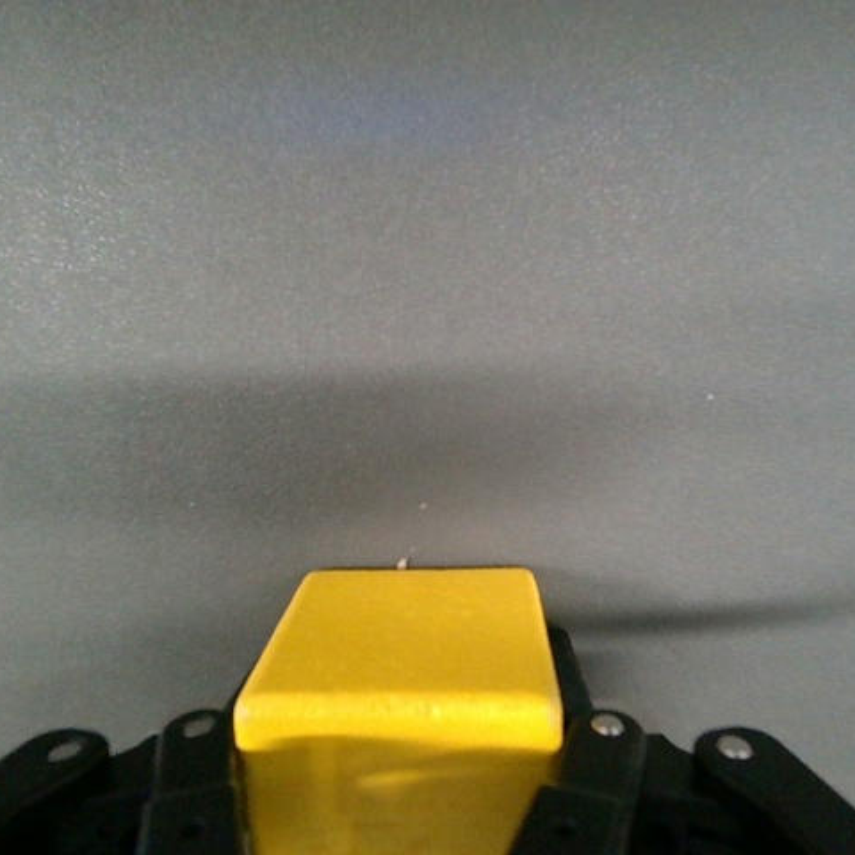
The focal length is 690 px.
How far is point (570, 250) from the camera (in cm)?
13.6
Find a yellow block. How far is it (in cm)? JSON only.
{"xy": [398, 713], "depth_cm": 9.9}
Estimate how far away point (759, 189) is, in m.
0.13
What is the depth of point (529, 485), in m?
0.14
